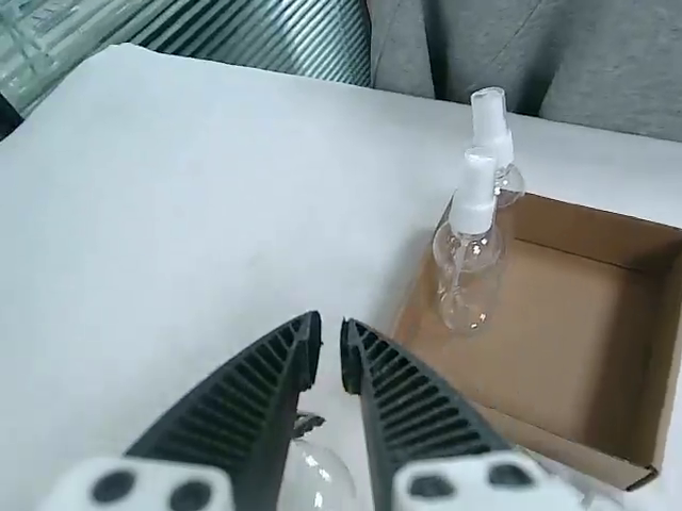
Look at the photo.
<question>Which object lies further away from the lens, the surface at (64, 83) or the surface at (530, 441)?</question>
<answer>The surface at (64, 83)</answer>
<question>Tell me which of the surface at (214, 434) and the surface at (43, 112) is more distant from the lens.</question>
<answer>The surface at (43, 112)</answer>
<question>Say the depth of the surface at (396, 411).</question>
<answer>9.4 centimetres</answer>
